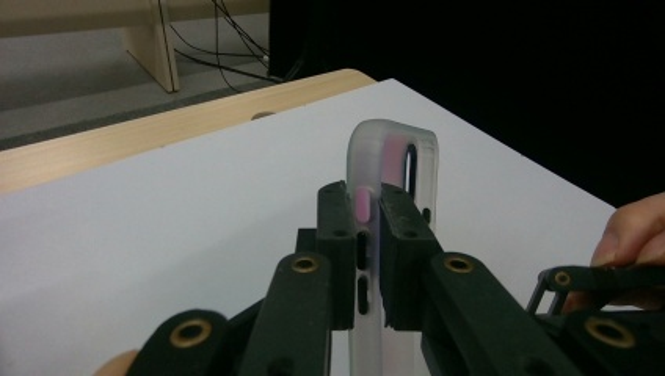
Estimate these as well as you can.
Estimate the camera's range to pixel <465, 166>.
~42.9 centimetres
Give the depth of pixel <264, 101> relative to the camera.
~51.5 centimetres
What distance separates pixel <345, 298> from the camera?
~8.0 centimetres
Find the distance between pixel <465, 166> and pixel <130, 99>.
~163.0 centimetres
